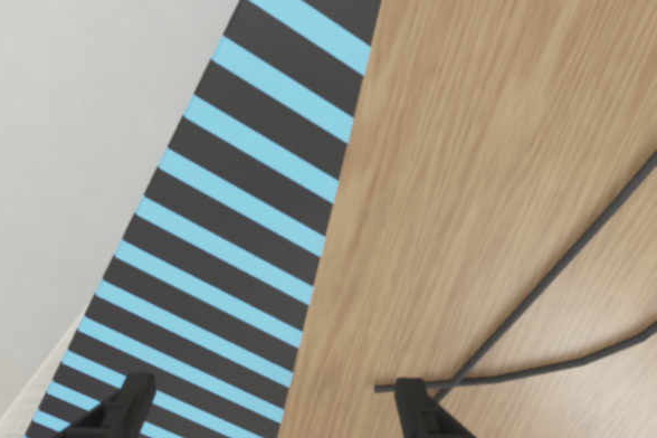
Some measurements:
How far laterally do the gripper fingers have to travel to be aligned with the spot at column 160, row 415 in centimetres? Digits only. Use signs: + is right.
-9.3

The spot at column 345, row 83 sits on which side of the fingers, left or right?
right

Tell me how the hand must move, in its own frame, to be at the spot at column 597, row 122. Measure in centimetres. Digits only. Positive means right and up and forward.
(15.8, 7.9, 10.2)

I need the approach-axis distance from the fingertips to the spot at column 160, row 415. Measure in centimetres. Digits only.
11.6

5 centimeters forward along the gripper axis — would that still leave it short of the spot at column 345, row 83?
yes

